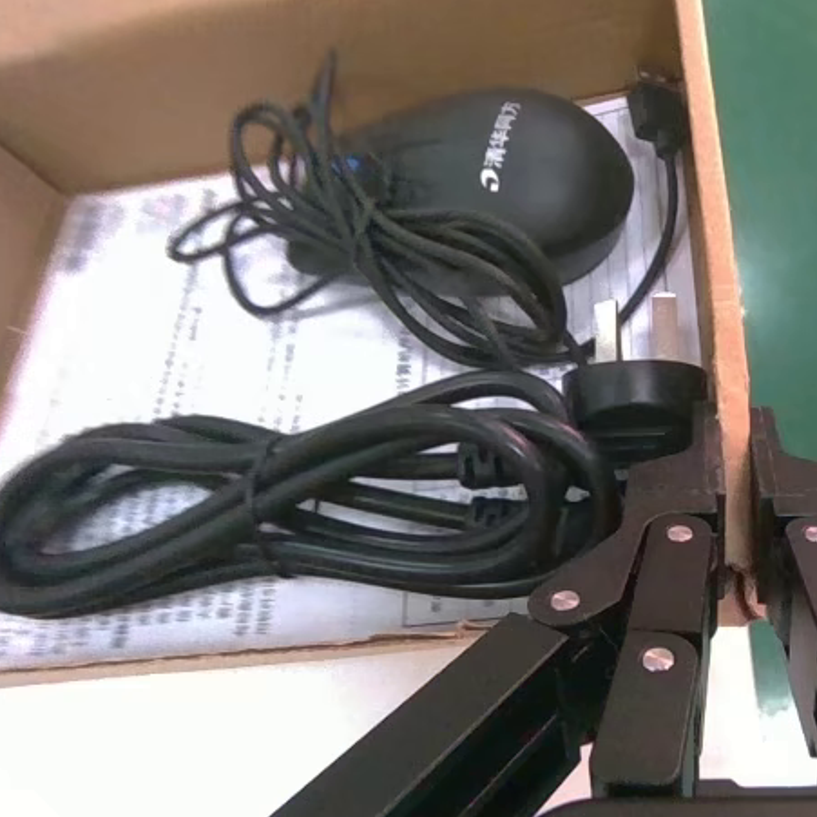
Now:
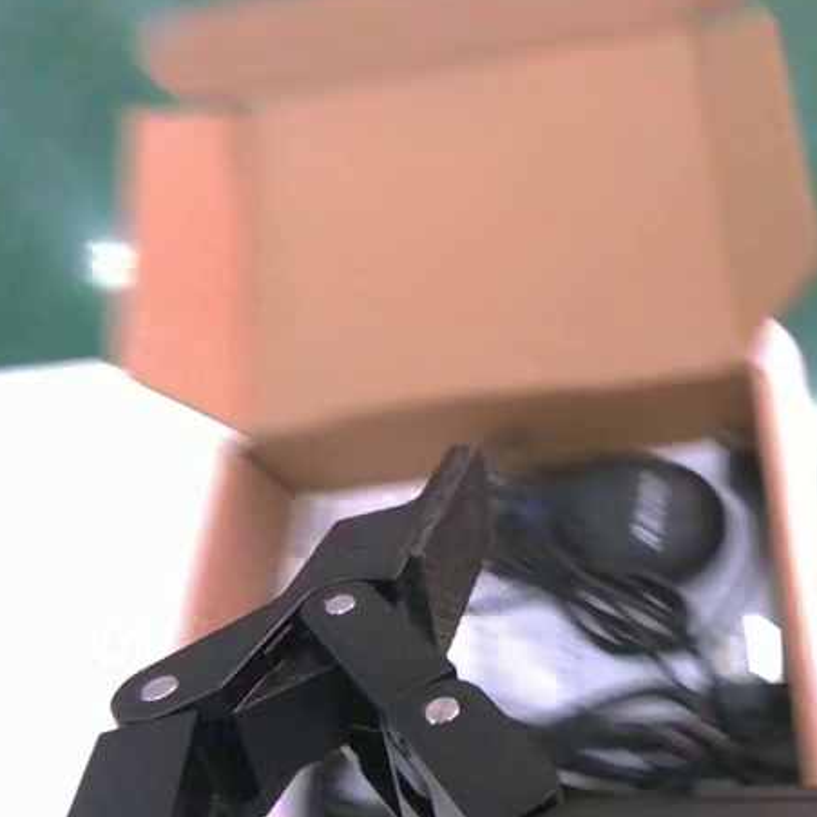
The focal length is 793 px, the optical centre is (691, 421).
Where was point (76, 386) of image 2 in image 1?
out of view
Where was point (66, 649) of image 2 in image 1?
out of view
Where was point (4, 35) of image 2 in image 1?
out of view
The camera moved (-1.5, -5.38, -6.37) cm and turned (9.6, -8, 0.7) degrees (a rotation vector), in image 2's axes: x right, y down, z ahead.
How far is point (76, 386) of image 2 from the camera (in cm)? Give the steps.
Match in image 1: out of view, so can't triangulate
Depth ≈ 43.7 cm
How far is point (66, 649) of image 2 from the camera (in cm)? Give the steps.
Match in image 1: out of view, so can't triangulate
Depth ≈ 36.4 cm
